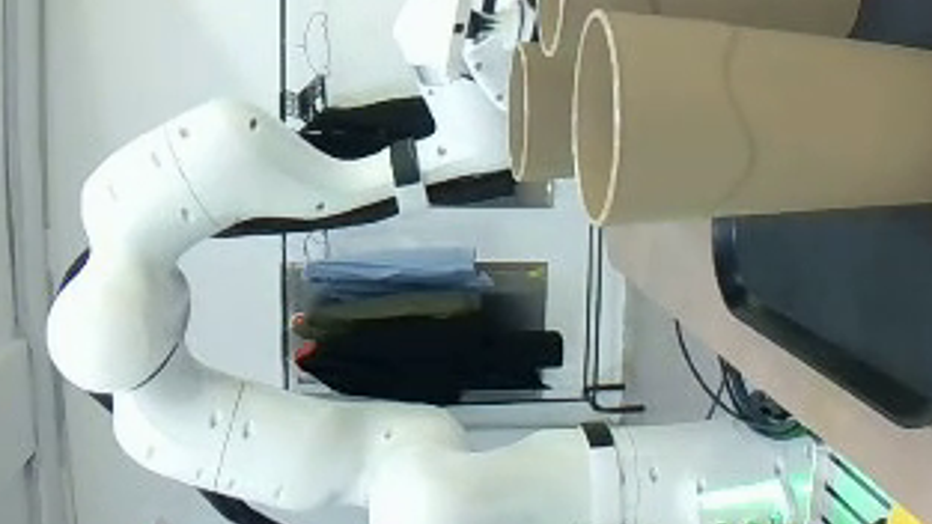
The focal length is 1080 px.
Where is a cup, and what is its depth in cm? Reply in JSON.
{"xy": [701, 117], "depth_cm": 38.9}
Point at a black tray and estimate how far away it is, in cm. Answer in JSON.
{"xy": [873, 296], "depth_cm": 50.8}
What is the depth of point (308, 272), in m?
4.208
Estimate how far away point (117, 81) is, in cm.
417.5
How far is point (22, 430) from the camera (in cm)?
388.6
